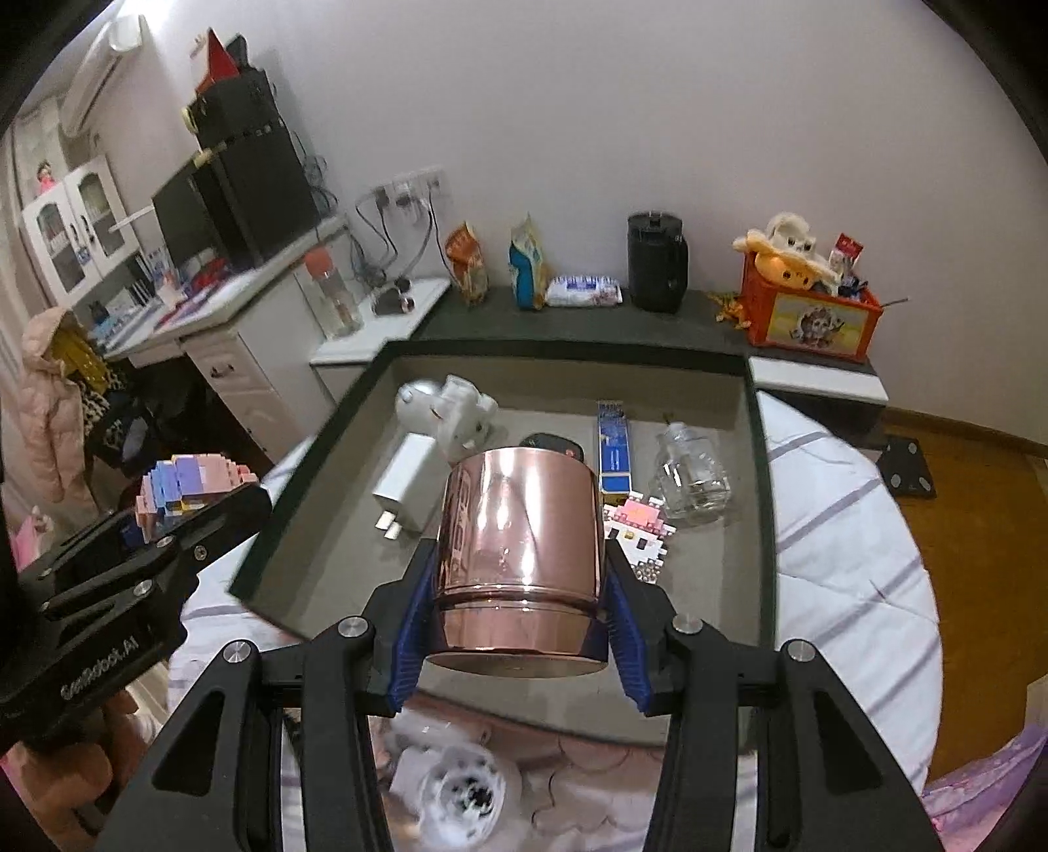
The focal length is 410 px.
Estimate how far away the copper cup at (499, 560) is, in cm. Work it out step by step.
Physical size ≈ 4.2 cm
Endpoints: (439, 556), (602, 568)
Size in pixels = √((602 − 439)² + (568 − 556)²) = 163 px
Distance from the camera = focal length × physical size ÷ size in pixels = 410 × 4.2 ÷ 163 = 10.6 cm
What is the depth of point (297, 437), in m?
1.061
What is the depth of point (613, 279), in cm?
101.7
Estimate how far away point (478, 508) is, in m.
0.102
